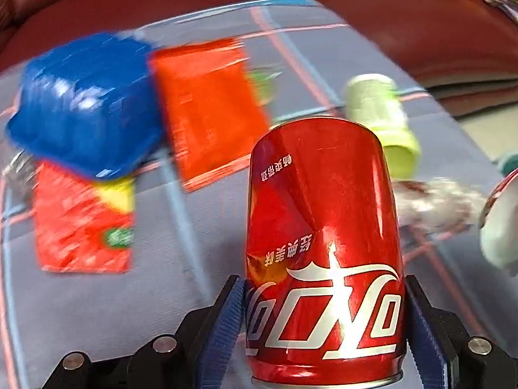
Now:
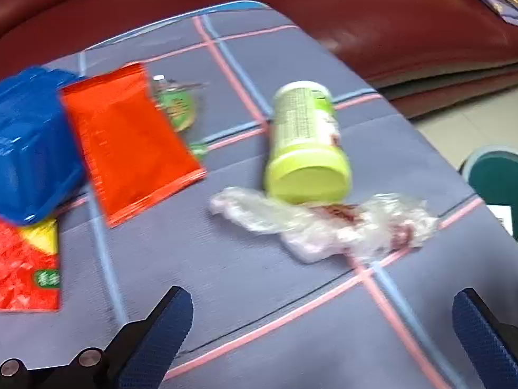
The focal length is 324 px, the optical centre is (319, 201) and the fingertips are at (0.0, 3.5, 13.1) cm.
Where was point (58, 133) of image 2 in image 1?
[143, 95]
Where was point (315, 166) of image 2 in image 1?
[393, 145]
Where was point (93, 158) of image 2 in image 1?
[180, 122]
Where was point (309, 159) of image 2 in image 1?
[388, 139]
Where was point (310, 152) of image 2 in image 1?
[389, 133]
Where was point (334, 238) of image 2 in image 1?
[409, 208]
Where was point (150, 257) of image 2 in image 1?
[231, 221]
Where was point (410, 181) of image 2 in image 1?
[461, 169]
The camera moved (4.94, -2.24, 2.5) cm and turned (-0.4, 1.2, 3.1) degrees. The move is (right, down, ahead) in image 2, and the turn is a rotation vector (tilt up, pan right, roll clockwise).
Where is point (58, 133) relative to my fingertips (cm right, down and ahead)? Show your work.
Match in image 1: (143, 95)
Lens distortion: too large to triangulate
Estimated depth ~ 16.4 cm
Right of the camera ~ -17.8 cm
Down from the camera ~ -4.6 cm
From the fingertips = (right, down, depth) - fingertips = (-17.8, -4.6, 16.4) - (0.0, 3.5, 13.1) = (-17.8, -8.1, 3.3) cm
Would the fingertips close on that exact spot? no
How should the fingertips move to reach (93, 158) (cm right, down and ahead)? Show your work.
Match in image 1: (180, 122)
Lens distortion: too large to triangulate
Estimated depth ~ 18.2 cm
Right of the camera ~ -15.6 cm
Down from the camera ~ -3.0 cm
From the fingertips = (right, down, depth) - fingertips = (-15.6, -3.0, 18.2) - (0.0, 3.5, 13.1) = (-15.6, -6.5, 5.1) cm
Would the fingertips close on that exact spot? no
